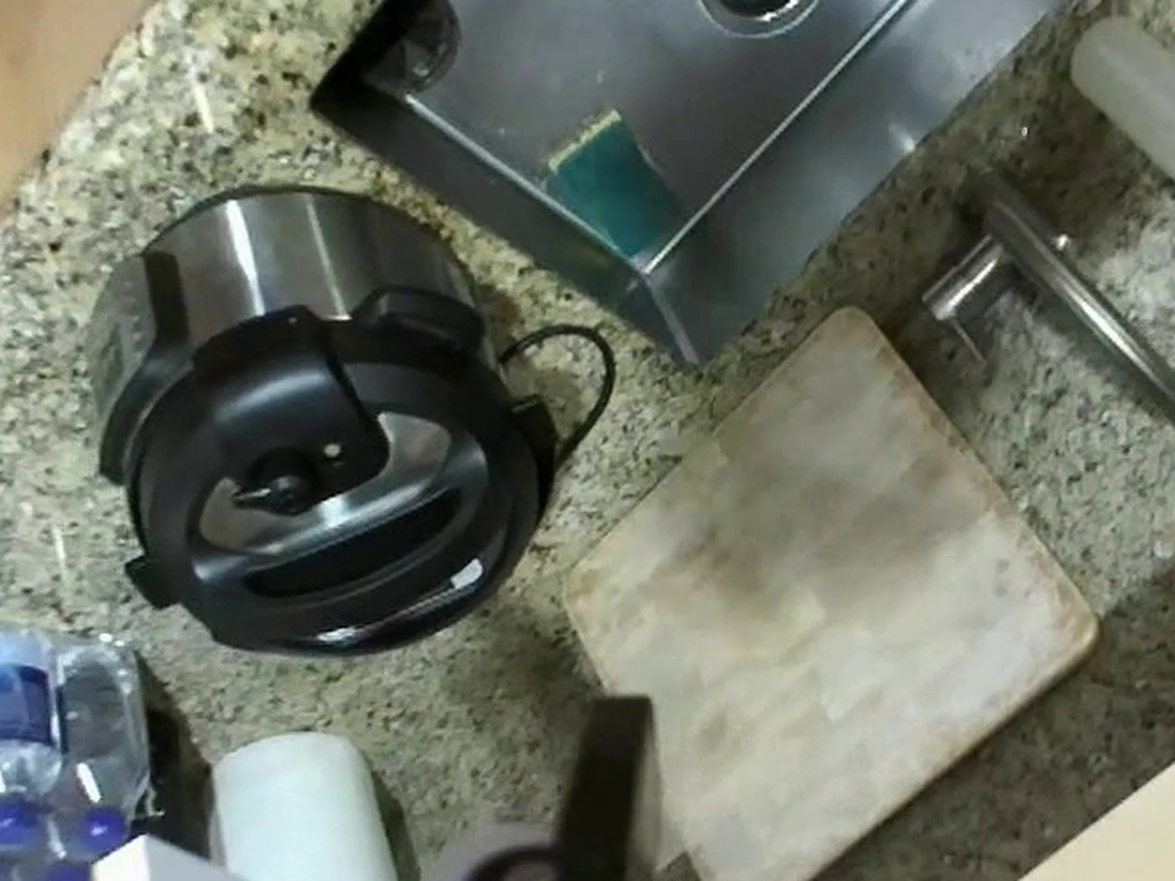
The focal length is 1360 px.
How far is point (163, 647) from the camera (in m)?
1.083
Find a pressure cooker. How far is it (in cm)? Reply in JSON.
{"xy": [327, 431], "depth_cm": 70.2}
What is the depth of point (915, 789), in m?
0.987
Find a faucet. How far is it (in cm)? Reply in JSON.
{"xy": [1085, 303], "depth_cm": 78.2}
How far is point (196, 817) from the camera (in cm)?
113.8
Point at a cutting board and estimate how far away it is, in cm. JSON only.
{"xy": [835, 595], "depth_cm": 105.6}
